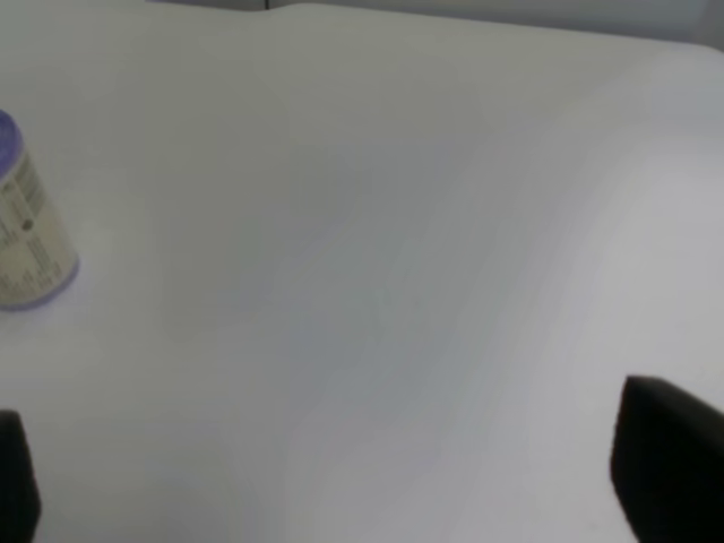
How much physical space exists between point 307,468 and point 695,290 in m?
0.268

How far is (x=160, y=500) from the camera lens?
0.355m

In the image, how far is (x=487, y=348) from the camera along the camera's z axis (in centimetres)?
41.2

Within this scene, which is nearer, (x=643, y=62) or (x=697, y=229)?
(x=697, y=229)

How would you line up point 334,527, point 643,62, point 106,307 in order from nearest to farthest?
point 334,527 < point 106,307 < point 643,62

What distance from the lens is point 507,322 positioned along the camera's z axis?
1.389 ft

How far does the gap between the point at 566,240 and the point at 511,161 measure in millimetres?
77

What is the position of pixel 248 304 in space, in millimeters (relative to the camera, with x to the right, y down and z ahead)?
(-73, 12, 423)

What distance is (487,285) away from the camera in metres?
0.438

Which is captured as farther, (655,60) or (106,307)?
(655,60)

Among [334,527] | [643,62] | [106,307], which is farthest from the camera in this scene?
[643,62]

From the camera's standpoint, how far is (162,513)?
1.156 ft

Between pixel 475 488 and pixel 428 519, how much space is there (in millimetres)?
31

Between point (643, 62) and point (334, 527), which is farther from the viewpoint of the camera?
point (643, 62)

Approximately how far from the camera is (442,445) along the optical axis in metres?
0.377

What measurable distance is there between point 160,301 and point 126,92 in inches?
7.67

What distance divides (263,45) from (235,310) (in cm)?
25.4

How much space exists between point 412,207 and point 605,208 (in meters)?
0.133

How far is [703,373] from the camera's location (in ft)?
1.343

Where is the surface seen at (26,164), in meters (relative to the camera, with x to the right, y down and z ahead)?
(-0.165, -0.058, 0.337)

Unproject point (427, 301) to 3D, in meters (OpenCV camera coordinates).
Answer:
(0.036, 0.010, 0.430)

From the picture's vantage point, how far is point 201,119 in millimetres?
514

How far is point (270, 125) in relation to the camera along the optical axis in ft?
1.685
